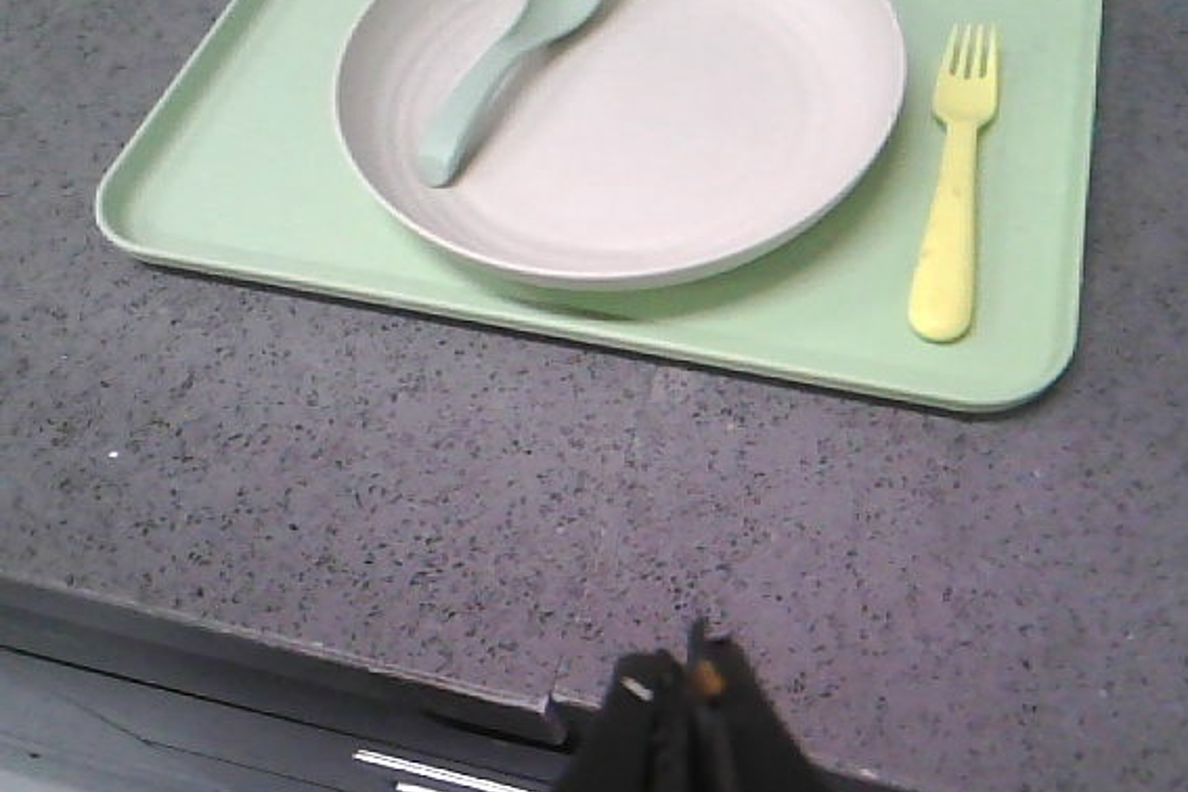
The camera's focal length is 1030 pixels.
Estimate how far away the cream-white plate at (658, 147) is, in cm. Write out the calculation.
Real size ≈ 20.8 cm
Opposite edges: (340, 128), (889, 128)
Size in pixels = 889 − 340 = 549 px
Depth = focal length × real size ÷ size in pixels = 1030 × 20.8 ÷ 549 = 39.0 cm
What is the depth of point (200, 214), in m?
0.417
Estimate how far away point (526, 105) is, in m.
0.438
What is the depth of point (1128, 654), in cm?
30.7
